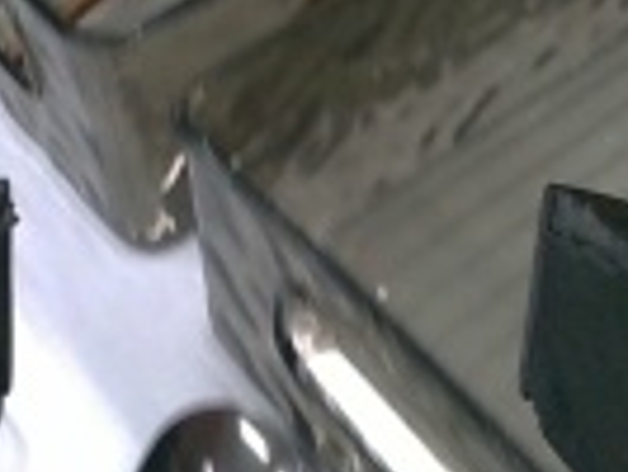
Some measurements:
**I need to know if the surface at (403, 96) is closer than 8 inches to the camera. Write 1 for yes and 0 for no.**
0

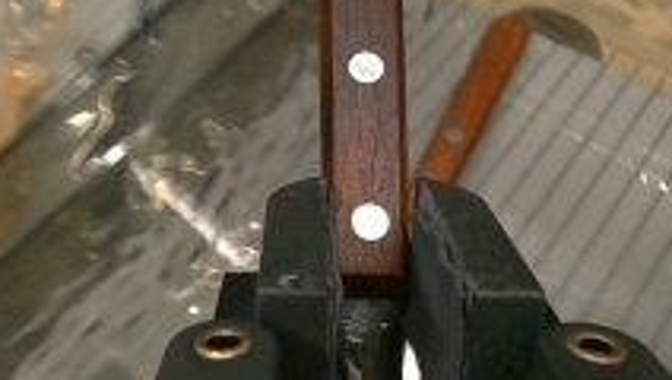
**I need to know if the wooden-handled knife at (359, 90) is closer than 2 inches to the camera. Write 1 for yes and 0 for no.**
0

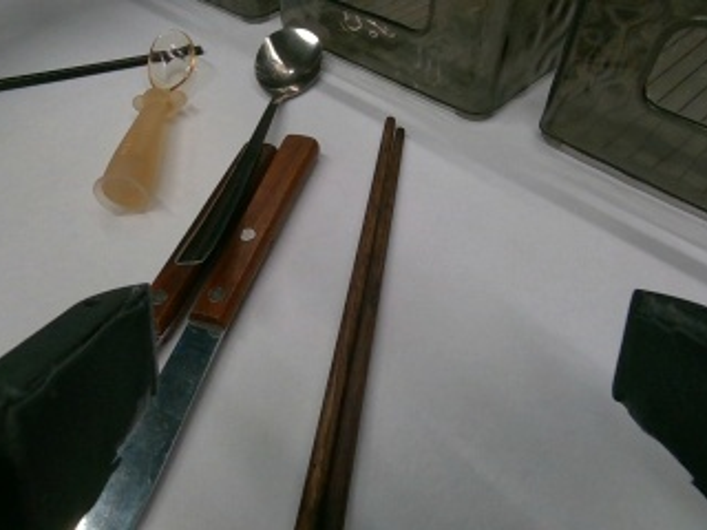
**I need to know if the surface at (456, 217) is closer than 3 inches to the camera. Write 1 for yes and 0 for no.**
0

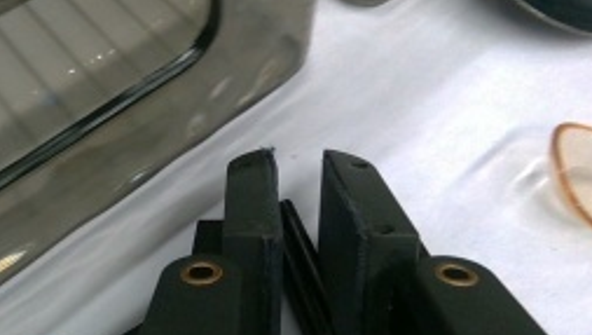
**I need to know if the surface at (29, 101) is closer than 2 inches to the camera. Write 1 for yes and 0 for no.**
0

